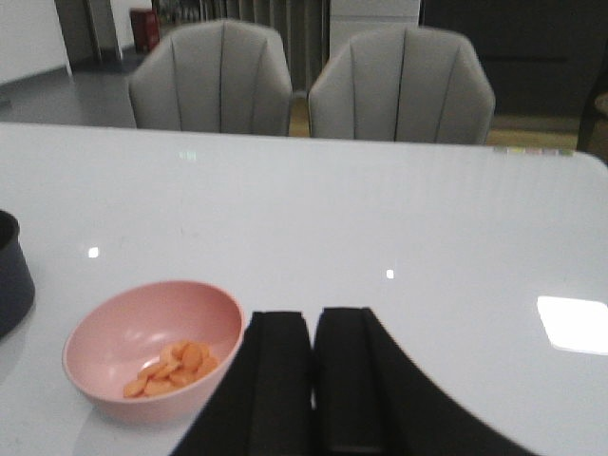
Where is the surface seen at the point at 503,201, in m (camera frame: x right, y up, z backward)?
(0.290, 0.022, -0.674)

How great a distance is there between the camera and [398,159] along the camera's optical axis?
0.82 meters

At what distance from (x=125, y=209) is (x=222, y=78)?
2.815 feet

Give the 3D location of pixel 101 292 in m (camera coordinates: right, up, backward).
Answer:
(-0.213, -0.080, -0.500)

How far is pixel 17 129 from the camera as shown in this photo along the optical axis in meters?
0.97

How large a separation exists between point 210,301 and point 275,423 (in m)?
0.36

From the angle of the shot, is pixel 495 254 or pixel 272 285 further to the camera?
pixel 495 254

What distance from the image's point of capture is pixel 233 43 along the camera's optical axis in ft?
4.55

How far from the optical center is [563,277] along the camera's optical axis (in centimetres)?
51.9

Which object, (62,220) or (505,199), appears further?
(505,199)

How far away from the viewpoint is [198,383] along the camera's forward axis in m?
0.32

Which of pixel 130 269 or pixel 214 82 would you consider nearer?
pixel 130 269

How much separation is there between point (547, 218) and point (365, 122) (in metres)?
0.75

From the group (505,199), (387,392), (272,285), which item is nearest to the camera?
(387,392)

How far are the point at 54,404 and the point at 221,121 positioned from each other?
3.833ft

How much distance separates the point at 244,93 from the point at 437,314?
107.6 cm

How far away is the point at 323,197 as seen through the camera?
27.28 inches

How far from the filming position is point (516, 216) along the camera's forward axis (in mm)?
638

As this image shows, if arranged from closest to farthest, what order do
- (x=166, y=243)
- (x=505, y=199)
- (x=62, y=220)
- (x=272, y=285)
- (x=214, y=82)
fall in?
(x=272, y=285), (x=166, y=243), (x=62, y=220), (x=505, y=199), (x=214, y=82)

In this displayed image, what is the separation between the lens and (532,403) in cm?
37.6

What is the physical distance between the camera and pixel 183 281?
1.396 ft

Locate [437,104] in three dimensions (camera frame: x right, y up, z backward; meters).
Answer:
(0.365, 0.300, -1.258)

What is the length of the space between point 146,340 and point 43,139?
0.69 metres
